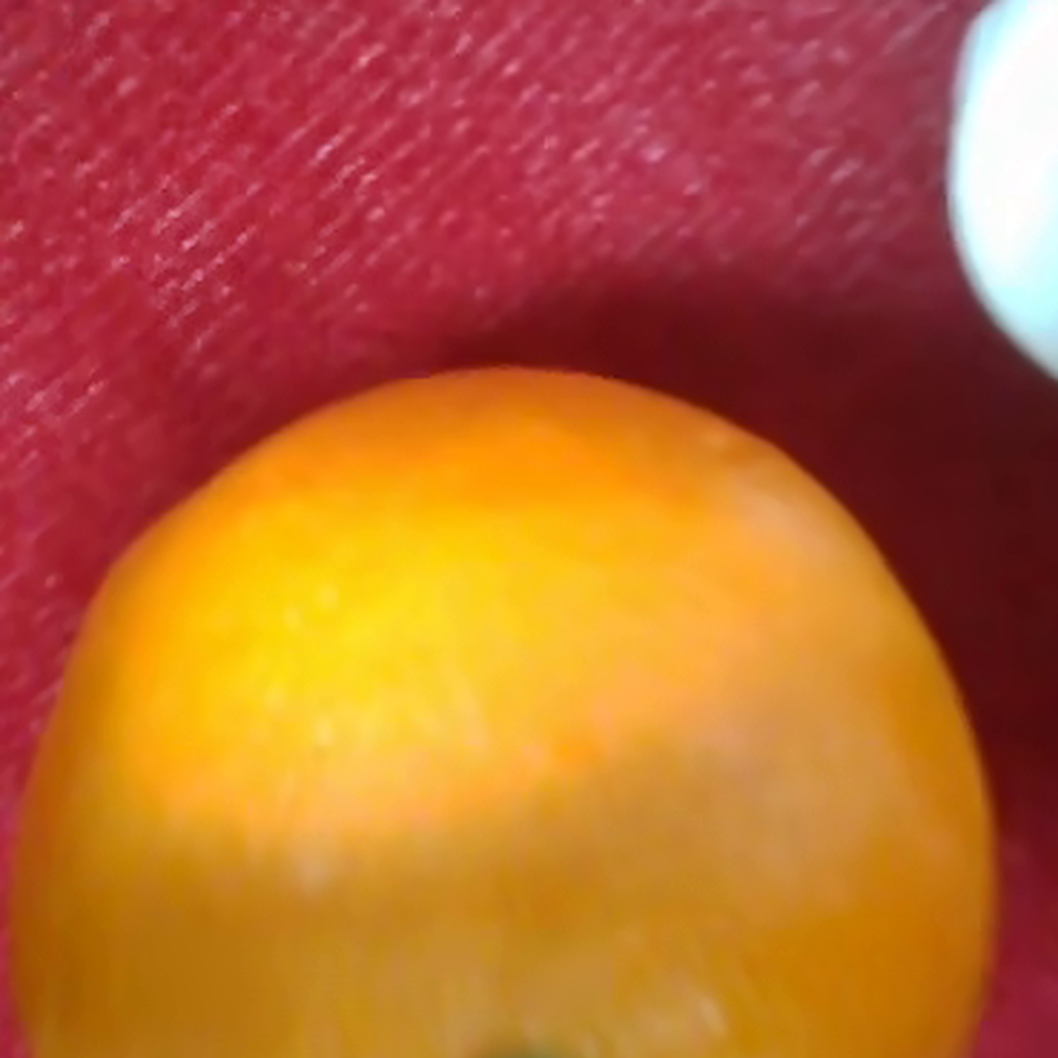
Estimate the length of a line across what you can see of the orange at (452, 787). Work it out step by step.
Real span: about 6.8 cm
Edges: (30, 787), (982, 787)
Apparent span = 982 - 30 = 952 px
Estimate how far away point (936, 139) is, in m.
0.16
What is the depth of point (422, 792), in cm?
10.9
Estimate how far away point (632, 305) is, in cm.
16.7
